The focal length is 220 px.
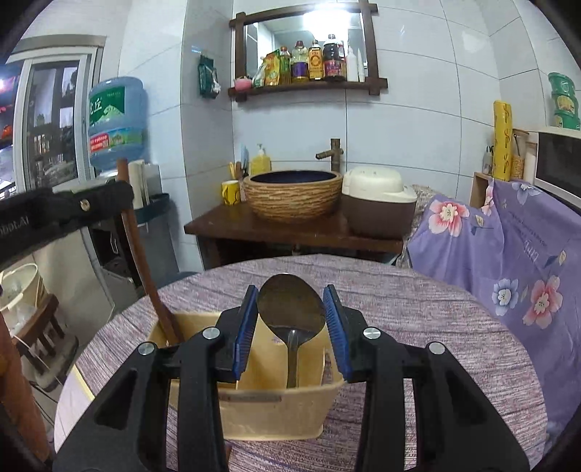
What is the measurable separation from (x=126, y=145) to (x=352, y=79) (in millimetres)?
969

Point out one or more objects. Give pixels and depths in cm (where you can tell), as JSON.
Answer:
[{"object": "metal spoon", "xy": [290, 305]}, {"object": "purple woven cloth", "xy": [399, 312], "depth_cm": 34.3}, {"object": "rice cooker", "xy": [377, 207], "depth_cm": 56.7}, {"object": "cream utensil holder", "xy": [275, 403], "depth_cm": 11.1}, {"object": "woven basin", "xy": [292, 194], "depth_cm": 68.6}]

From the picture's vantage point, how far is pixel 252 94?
92.9 cm

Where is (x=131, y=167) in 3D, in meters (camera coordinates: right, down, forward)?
(-0.543, -0.228, 0.594)

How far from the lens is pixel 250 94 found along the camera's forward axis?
94.3cm

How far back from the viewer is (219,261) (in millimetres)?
859

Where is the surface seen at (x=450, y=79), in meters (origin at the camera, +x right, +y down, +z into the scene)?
(0.774, -0.752, 0.671)

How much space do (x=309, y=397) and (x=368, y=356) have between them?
6.9 cm

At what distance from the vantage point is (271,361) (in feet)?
0.593

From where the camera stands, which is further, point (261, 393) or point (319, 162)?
point (319, 162)

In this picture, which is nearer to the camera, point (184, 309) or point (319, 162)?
point (184, 309)

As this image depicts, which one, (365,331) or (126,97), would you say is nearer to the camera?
(365,331)

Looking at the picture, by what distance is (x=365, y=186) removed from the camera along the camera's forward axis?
567mm

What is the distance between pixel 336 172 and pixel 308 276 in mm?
637

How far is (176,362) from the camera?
0.206ft

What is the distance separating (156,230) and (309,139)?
0.817 m

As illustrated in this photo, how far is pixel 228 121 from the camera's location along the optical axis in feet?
3.356

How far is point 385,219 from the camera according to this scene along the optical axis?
0.583 m
